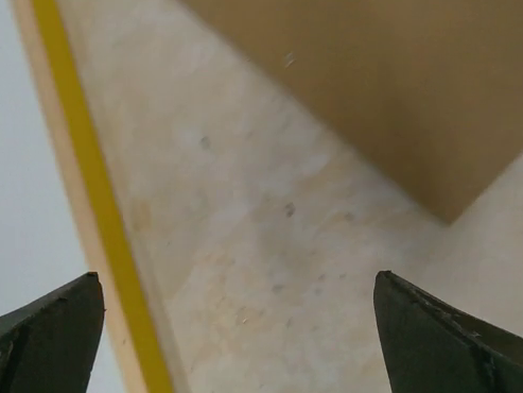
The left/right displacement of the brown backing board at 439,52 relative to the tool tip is 8.3 centimetres to the right.
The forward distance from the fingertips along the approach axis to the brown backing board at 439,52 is 9.3 centimetres.
